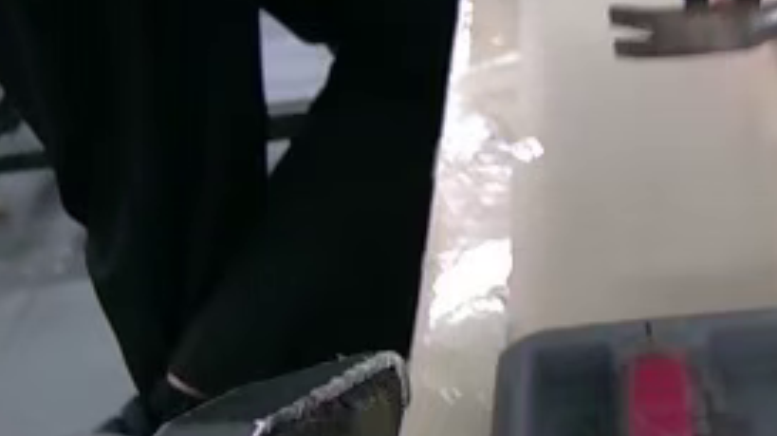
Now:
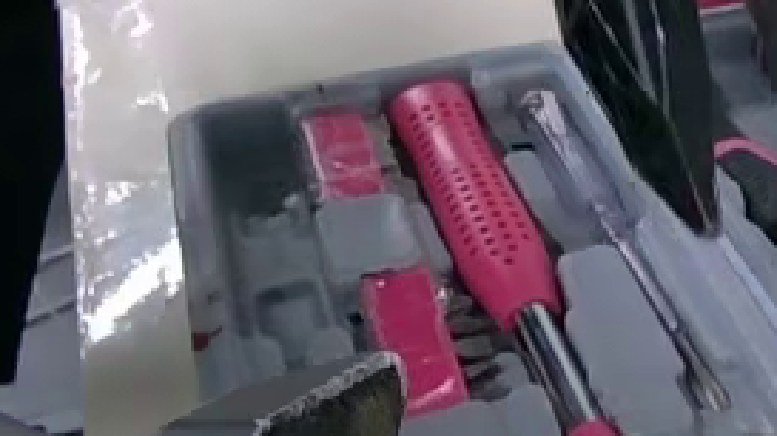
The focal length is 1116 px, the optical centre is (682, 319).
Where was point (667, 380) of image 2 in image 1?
out of view
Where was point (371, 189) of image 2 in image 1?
out of view
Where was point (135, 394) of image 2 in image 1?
out of view
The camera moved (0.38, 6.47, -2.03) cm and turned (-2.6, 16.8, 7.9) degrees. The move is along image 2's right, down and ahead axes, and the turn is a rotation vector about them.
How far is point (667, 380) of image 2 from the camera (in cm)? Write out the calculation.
Match in image 1: out of view, so can't triangulate
Estimated depth ≈ 24.8 cm
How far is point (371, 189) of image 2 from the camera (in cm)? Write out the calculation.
Match in image 1: out of view, so can't triangulate
Estimated depth ≈ 29.5 cm
